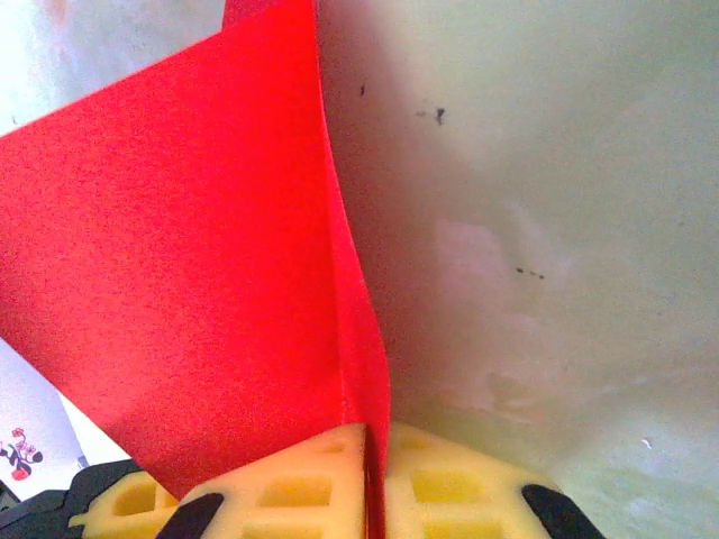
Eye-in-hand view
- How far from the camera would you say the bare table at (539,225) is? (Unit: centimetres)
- About 6.5 centimetres.
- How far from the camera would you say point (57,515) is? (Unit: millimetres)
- About 115 millimetres.
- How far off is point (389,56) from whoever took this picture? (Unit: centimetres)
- About 7.3 centimetres.
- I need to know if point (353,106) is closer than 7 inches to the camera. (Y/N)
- Y.
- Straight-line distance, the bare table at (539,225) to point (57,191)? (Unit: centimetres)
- About 7.9 centimetres.
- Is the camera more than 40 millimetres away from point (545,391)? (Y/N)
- Y.
